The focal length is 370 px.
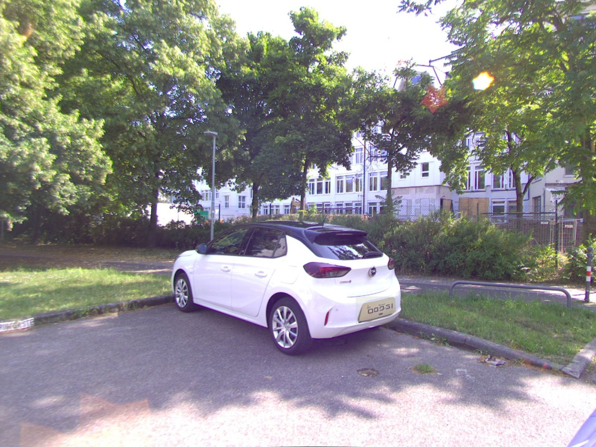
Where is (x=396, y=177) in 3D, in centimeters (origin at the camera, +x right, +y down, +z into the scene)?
(1246, -555, 4601)

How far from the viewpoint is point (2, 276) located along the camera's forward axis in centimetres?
983

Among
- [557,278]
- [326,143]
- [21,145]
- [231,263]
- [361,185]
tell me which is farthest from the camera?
[361,185]

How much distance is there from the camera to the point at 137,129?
13948mm

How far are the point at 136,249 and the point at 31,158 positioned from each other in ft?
32.4

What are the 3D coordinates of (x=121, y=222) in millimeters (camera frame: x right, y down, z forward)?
(-9019, -37, 19495)

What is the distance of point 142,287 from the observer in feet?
25.7

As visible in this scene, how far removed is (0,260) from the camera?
45.1 feet

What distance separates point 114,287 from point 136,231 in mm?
11873

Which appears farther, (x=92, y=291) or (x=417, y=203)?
(x=417, y=203)

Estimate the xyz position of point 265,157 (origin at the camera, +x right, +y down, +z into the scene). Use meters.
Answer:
(-1.20, -2.38, 13.76)

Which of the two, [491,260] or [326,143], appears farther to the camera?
[326,143]

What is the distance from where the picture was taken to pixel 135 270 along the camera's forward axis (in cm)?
1135

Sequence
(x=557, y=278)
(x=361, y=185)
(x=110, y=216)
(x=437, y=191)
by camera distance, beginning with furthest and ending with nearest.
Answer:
(x=361, y=185), (x=437, y=191), (x=110, y=216), (x=557, y=278)

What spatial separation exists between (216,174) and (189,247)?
11423 mm

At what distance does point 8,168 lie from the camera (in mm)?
8741

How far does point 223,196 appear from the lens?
3068 inches

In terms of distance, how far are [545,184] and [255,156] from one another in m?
30.8

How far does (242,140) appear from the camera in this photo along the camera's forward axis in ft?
54.5

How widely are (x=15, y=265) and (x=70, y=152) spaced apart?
5073mm

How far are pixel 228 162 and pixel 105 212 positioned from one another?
9.39 meters

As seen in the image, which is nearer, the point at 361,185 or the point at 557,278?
the point at 557,278

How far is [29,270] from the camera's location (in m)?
11.1
